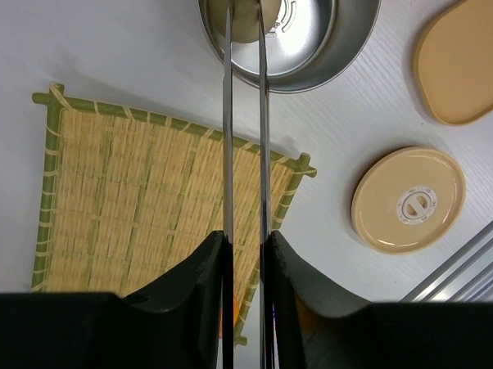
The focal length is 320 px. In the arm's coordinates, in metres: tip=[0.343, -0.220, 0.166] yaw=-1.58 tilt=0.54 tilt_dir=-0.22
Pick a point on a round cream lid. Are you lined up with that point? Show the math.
Round cream lid: pixel (409, 199)
Spot straight below the gripper: (227, 164)
Error right in the image ≈ 0.181 m
Error up in the image ≈ -0.043 m
Image right, in the arm's axes = (cos(yaw), sin(yaw)) = (cos(-1.58), sin(-1.58)) = (-0.009, -1.000)
Image up, in the arm's axes = (-sin(yaw), cos(yaw)) = (1.000, -0.009)
Move = error right × image right + error up × image up = 0.181 × (-0.009, -1.000) + (-0.043) × (1.000, -0.009) = (-0.045, -0.181) m
Target = tip + move = (0.343, -0.220) + (-0.045, -0.181) = (0.298, -0.401) m
Length of the move = √((-0.045)² + (-0.181)²) = 0.187 m
Lined up (within 0.02 m)? 0.187 ≥ 0.02, so no
